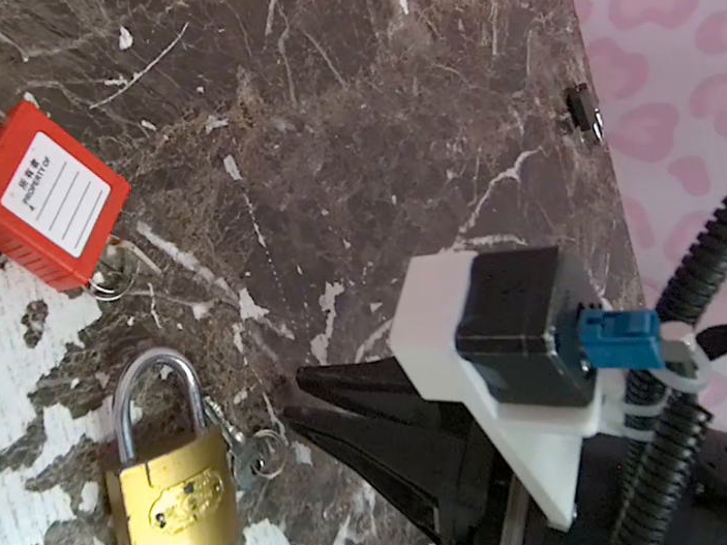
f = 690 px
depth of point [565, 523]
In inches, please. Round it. The depth is 9 in.
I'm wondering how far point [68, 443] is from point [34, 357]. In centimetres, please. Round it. roughly 3 cm
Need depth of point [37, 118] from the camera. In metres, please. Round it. I'd estimate 0.20 m.
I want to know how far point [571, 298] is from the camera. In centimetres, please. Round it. The camera is 19 cm from point [571, 298].
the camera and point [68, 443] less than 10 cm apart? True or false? false
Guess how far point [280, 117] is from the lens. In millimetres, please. Around 325 mm.
